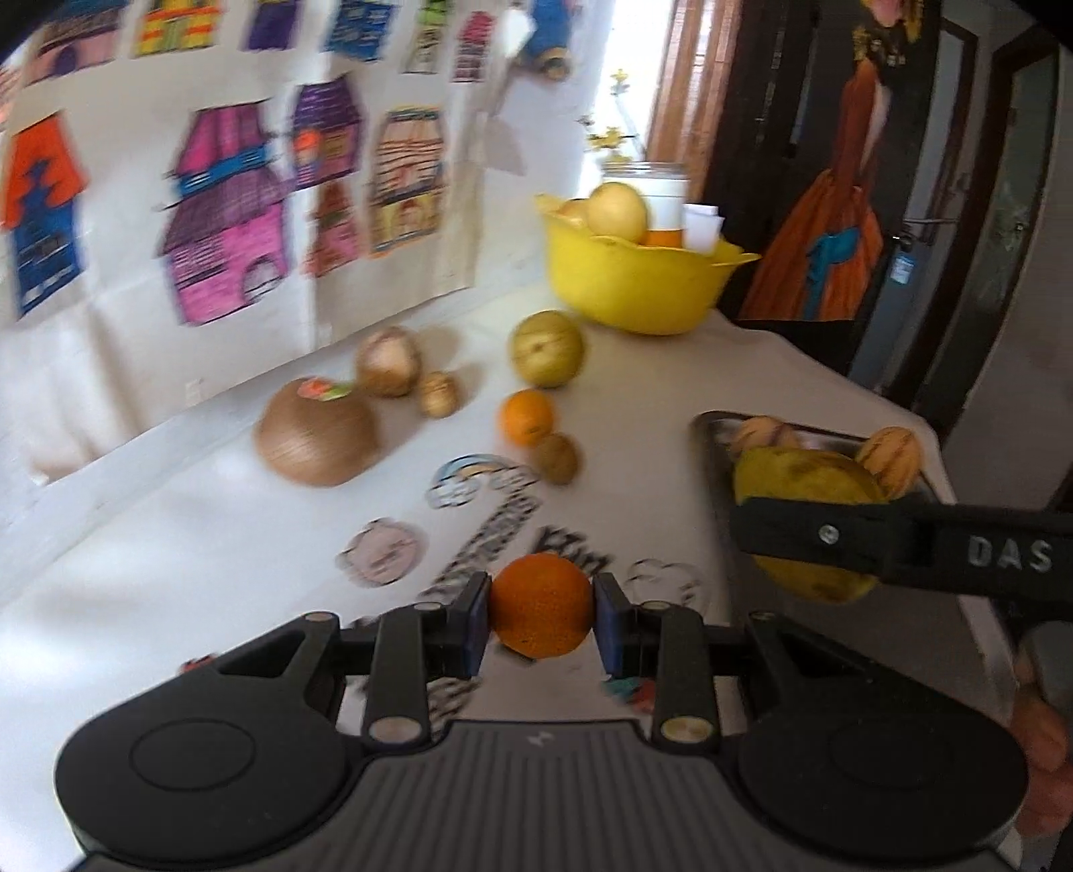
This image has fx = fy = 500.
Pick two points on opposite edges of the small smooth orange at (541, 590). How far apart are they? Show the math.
Real span ~ 3.1 cm
Endpoints: (541, 553), (541, 658)
Apparent span = 658 - 553 = 105 px
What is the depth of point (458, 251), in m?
0.381
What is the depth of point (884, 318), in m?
1.470
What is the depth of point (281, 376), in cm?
26.9
